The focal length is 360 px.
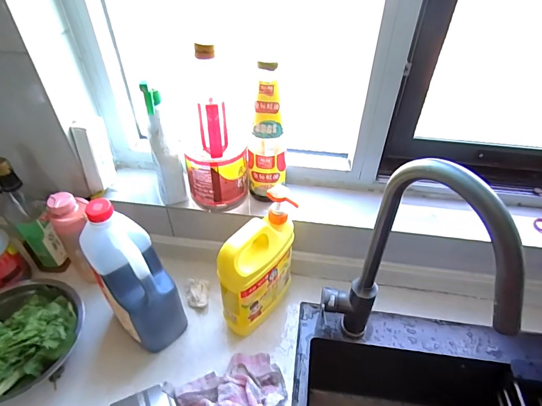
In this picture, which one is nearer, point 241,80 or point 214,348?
point 214,348

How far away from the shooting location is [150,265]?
576 millimetres

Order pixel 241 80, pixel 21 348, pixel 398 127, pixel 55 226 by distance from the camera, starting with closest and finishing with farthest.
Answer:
pixel 21 348 → pixel 55 226 → pixel 398 127 → pixel 241 80

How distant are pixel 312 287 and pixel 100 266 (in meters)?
0.408

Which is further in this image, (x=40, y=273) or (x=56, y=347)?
(x=40, y=273)

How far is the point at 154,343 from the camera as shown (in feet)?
1.962

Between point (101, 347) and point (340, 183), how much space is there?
53.4 cm

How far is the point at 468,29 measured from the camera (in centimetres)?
107.3

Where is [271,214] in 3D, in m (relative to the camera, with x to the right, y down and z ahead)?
(0.000, 0.019, 0.590)

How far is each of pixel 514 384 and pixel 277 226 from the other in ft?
1.627

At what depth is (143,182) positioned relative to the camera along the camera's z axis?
0.801 metres

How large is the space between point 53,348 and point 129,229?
23.0 centimetres

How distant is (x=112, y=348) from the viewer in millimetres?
623

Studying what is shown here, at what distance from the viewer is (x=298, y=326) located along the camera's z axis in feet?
2.227

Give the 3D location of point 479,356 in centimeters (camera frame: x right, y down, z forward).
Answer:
(37.6, 27.7, 65.7)

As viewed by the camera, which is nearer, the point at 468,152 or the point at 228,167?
the point at 228,167

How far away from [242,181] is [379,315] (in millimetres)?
364

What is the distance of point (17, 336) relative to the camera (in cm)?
56.3

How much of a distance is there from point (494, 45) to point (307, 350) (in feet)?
3.268

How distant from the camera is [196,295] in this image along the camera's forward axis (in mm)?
700

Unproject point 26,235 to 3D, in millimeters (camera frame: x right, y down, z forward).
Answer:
(-453, 60, 676)

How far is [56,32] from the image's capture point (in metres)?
0.577

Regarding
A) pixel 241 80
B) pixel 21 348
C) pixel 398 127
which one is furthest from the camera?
pixel 241 80
